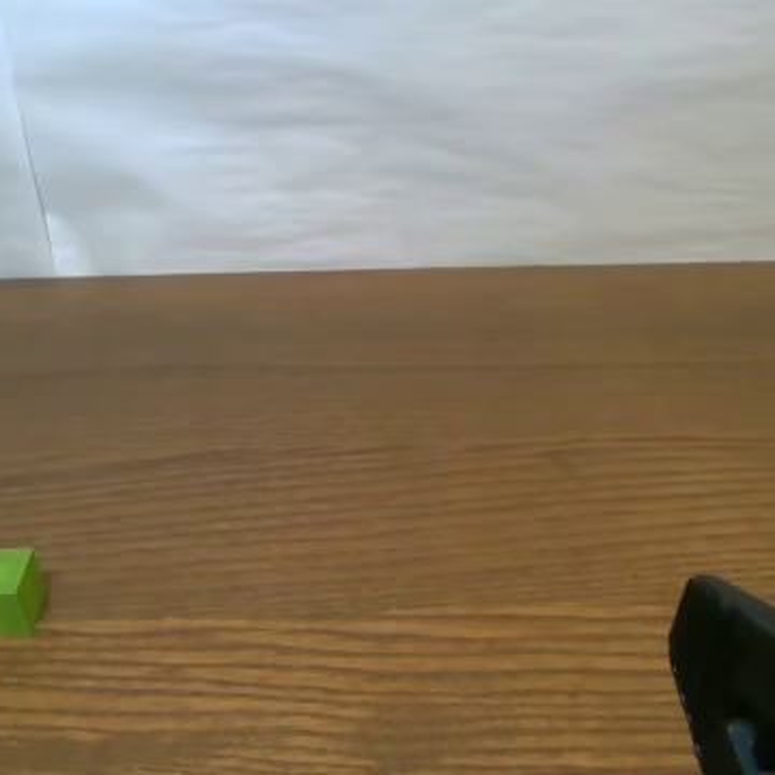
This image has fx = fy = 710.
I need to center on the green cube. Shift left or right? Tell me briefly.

Left, as far as I can tell.

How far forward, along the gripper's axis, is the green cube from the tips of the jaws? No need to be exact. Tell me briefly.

Roughly 16 centimeters.

